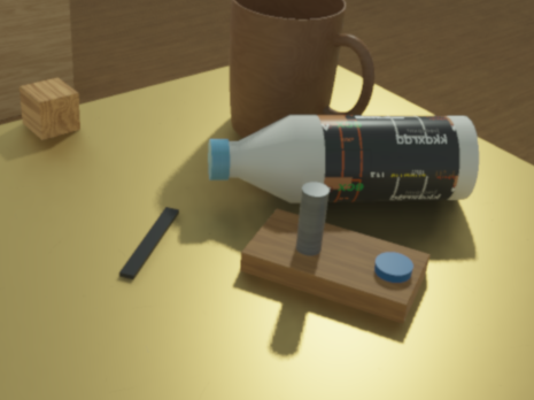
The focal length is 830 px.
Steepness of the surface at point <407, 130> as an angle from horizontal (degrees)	20
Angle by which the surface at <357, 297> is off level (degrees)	89
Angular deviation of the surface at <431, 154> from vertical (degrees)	35
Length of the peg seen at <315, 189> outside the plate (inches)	1.8
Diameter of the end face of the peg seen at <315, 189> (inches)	0.7
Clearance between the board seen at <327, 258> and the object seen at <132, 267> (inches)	2.4
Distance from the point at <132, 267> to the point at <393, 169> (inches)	7.7
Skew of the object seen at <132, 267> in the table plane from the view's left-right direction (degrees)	75
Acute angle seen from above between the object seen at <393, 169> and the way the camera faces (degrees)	80
